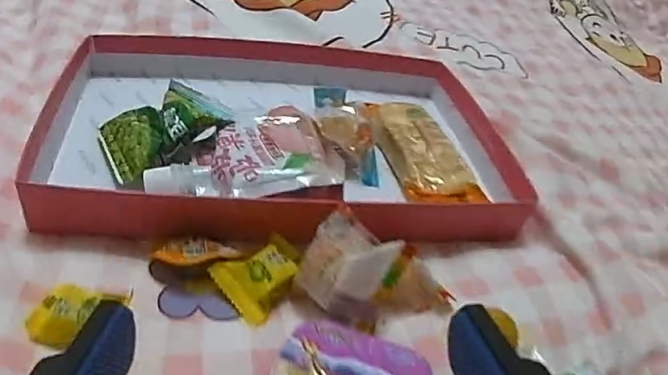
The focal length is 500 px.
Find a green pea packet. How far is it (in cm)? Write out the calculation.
Position in the image: (136, 143)
Endpoints: (109, 164), (212, 100)
Size in pixels = √((212 - 109)² + (164 - 100)²) = 121 px
Physical size ≈ 6.8 cm
Distance = focal length · physical size / size in pixels = 500 · 6.8 / 121 = 28.1 cm
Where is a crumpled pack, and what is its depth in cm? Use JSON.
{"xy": [366, 272], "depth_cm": 18.9}
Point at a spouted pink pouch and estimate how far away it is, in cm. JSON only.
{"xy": [253, 163], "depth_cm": 24.4}
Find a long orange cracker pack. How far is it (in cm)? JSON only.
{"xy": [427, 159], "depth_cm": 29.1}
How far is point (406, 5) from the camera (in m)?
0.56
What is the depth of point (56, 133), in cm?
27.1
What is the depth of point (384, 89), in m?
0.39
